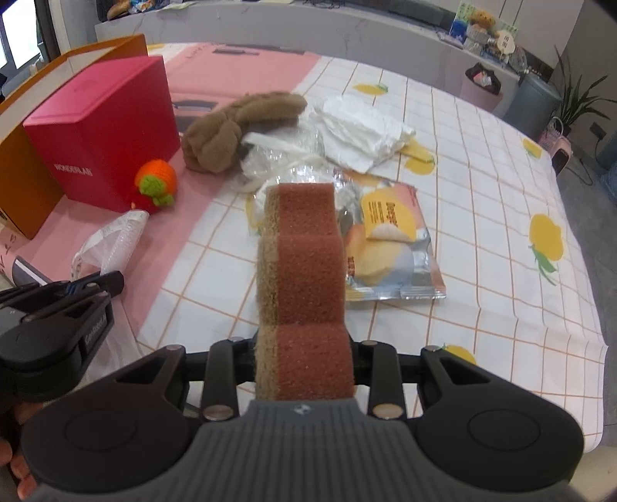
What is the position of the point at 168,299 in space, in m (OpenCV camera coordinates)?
(-0.108, 0.031, 0.213)

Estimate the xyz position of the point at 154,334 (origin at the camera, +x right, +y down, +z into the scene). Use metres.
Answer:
(-0.115, 0.058, 0.198)

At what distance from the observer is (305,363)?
0.079m

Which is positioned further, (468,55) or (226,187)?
(468,55)

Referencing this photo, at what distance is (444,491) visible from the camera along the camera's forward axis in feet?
0.113

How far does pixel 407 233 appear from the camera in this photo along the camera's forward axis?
0.234 metres

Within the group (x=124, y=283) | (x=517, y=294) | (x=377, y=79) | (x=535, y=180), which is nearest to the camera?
(x=124, y=283)

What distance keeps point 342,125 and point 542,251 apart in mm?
295

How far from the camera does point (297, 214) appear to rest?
0.353ft

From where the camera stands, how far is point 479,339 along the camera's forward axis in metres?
0.216

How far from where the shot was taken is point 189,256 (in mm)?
233

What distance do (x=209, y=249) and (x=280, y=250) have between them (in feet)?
0.538

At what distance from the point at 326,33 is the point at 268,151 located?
156.0cm

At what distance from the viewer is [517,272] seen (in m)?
0.255

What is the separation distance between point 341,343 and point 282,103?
22.5 centimetres

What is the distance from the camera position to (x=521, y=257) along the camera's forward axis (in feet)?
0.869

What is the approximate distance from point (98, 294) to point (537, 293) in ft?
1.283

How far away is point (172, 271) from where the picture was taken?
22.5 cm

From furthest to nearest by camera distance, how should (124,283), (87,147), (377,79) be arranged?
1. (377,79)
2. (124,283)
3. (87,147)

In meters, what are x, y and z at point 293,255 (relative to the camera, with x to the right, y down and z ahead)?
(-0.003, -0.001, 0.090)

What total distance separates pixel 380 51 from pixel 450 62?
39.9 cm

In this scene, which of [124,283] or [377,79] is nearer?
[124,283]

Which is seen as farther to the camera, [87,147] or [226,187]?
[226,187]
